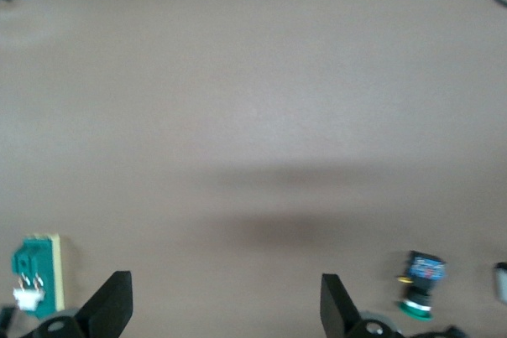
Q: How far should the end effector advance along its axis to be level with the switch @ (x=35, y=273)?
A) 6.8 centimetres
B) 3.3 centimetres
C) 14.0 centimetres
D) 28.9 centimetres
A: D)
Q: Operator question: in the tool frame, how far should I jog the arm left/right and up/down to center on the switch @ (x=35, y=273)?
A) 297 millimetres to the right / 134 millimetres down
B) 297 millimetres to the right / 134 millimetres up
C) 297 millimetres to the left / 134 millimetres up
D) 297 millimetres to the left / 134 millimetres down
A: D)
